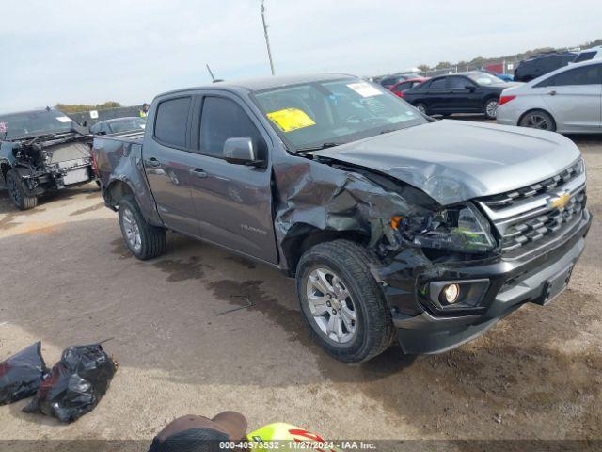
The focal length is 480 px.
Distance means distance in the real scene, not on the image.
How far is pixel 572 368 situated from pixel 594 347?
315mm

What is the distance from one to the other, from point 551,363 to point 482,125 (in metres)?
1.81

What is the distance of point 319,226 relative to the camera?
121 inches

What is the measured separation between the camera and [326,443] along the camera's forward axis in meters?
2.12

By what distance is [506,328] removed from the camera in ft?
11.3

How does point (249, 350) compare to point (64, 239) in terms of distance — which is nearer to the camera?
point (249, 350)

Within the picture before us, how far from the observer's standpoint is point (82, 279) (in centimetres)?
552

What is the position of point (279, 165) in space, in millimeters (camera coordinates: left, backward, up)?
(149, -3381, 428)

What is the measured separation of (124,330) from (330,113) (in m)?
2.54

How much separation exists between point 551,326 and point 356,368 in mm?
1439

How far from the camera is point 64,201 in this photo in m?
10.2

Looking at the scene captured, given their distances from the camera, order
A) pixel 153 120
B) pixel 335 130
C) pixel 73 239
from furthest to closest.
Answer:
pixel 73 239
pixel 153 120
pixel 335 130

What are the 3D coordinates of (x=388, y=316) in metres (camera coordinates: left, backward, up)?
(-0.53, -2.87, -0.54)

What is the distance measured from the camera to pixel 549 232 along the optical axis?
9.36 feet

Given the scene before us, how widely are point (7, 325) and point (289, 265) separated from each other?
9.61 ft

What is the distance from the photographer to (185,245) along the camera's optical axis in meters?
6.22

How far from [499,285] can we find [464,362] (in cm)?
83

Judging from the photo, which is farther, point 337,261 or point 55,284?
point 55,284

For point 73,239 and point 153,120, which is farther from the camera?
point 73,239

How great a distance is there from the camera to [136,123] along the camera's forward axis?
1311cm

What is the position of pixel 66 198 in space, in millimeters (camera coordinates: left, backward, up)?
(5167, -10555, 611)

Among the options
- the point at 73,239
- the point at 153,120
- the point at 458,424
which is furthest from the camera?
the point at 73,239

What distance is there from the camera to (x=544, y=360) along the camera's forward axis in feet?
10.0
